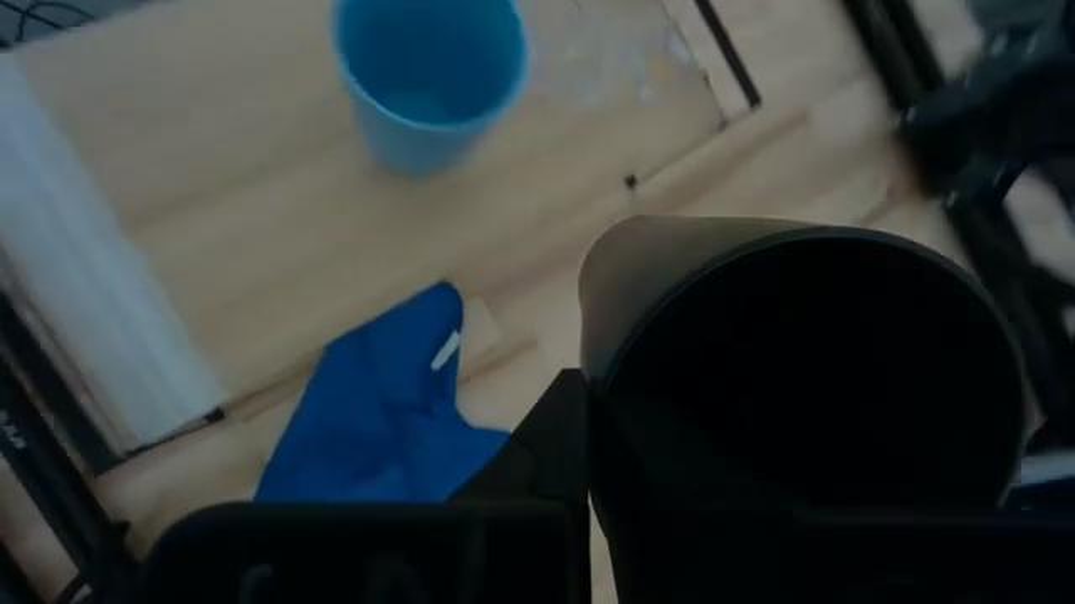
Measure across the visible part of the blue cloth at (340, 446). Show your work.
Actual size ≈ 16.5 cm
Opposite edges: (255, 494), (456, 383)
Size in the image = sqrt((456 - 255)^2 + (494 - 383)^2) = 230 px
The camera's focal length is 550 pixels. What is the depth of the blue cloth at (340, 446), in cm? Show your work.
Depth = focal length * actual size / size in the image = 550 * 16.5 / 230 = 39.5 cm
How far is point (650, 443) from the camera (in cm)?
7.3
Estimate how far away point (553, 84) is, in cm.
34.2
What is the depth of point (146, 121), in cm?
27.3
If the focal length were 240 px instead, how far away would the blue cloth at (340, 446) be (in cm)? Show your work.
Depth = focal length * actual size / size in the image = 240 * 16.5 / 230 = 17.2 cm
